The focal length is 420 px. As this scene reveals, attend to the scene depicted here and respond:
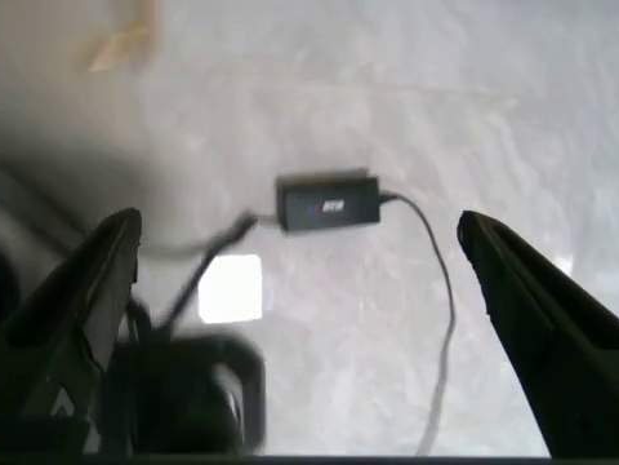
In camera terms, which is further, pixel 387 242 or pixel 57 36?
pixel 387 242

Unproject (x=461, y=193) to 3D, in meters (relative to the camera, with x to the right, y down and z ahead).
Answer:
(0.348, -0.091, 1.016)

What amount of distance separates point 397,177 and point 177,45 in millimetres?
520

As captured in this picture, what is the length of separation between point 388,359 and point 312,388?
7.93 inches

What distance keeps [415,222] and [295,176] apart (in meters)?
0.300

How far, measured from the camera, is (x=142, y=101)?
2.413ft

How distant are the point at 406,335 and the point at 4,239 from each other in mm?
881

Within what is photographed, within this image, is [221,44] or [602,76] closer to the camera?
[221,44]

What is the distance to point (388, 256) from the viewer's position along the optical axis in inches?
38.15

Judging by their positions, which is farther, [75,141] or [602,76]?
[602,76]

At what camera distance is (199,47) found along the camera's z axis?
74.5cm

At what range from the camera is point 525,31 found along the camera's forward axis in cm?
96.3

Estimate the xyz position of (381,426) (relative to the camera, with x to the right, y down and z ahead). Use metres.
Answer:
(0.184, 0.502, 1.119)

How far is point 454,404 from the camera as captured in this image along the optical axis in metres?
1.185

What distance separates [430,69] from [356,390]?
75.6cm

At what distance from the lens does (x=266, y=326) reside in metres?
0.922

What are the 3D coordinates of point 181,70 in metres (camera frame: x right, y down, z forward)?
(-0.229, -0.290, 0.745)

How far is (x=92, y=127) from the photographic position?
0.718m

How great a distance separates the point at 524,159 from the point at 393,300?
0.456 metres

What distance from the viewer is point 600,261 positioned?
1227mm

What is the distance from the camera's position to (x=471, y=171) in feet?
3.311
